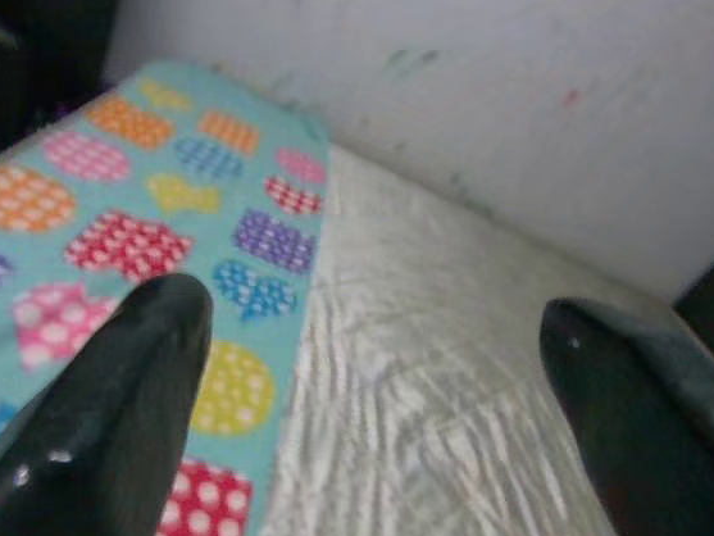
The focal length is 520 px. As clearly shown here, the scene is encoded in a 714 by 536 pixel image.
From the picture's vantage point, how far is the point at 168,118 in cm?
101.6

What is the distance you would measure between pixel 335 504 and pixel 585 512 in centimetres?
37.8

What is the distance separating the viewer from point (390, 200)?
4.139 ft

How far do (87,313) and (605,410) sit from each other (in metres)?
0.59

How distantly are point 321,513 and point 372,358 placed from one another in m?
0.27

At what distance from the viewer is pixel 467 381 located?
81.3 cm

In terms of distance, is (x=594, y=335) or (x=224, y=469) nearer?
(x=594, y=335)

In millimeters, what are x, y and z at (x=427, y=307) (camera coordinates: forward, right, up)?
(940, 127, -71)

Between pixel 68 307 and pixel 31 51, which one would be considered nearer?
pixel 68 307

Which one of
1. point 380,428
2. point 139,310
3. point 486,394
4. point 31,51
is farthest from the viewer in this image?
point 31,51

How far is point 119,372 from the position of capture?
0.215 feet

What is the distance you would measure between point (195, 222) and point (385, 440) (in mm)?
431

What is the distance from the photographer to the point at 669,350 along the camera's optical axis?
7.4 centimetres

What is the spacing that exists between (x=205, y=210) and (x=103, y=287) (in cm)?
26.2

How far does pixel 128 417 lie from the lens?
0.06 meters

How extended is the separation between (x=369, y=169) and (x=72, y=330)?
940mm

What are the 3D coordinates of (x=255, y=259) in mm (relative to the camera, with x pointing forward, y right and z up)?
(795, -154, 12)

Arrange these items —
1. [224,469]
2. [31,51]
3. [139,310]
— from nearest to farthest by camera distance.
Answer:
[139,310], [224,469], [31,51]

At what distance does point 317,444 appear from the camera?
576mm

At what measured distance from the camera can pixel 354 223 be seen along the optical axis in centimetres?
106.9

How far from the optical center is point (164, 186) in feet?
2.74

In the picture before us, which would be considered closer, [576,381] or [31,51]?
[576,381]

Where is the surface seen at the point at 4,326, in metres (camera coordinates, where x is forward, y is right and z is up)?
(0.504, -0.346, -0.057)
